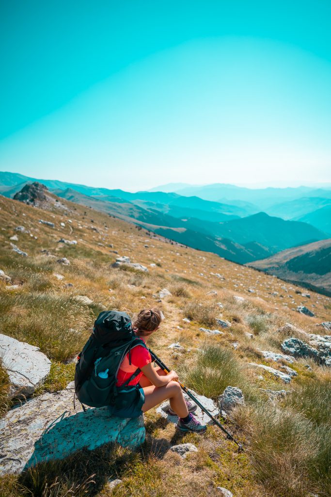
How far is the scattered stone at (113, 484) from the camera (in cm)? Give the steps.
Edge pixels: (108, 488), (120, 479)
Real size ≈ 17.7 cm
Size in the image = √((120 − 108)² + (488 − 479)²) = 15 px
Focal length ≈ 230 px
Depth = focal length × real size ÷ size in the image = 230 × 17.7 ÷ 15 = 271.4 cm
